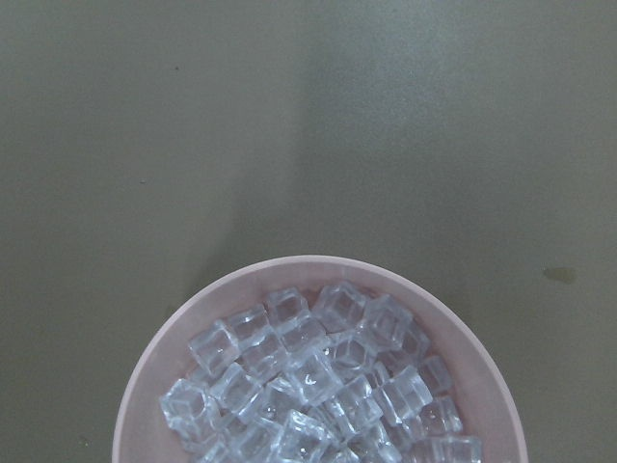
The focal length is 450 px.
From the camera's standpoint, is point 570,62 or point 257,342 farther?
point 570,62

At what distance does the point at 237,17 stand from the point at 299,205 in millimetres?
164

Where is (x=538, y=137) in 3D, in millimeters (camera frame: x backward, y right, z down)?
(-322, 165, -67)

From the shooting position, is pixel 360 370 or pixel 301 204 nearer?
pixel 360 370

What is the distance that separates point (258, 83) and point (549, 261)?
0.25m

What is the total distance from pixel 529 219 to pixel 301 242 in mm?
163

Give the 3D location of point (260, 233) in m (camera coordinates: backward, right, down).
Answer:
(-0.335, -0.037, 0.003)

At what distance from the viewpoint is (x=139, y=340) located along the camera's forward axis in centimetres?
33.4

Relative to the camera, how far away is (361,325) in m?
0.26

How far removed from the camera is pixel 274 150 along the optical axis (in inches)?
13.46

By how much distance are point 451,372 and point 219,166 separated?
0.22m

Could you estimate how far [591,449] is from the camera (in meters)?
0.29

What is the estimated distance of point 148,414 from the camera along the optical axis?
0.25m

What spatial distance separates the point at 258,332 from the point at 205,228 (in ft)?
0.35

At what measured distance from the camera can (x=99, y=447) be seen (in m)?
0.33

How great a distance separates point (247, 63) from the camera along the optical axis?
0.35 meters

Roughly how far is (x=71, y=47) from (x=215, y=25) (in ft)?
0.41

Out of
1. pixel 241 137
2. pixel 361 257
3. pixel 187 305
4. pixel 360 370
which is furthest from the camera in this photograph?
pixel 241 137

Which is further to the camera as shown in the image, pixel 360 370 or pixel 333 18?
pixel 333 18

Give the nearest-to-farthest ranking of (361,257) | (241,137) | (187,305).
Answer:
(187,305), (361,257), (241,137)

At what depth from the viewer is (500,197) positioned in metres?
0.32

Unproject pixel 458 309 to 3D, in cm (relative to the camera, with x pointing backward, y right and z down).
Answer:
(-31.2, 10.4, 5.5)

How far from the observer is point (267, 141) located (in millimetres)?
344
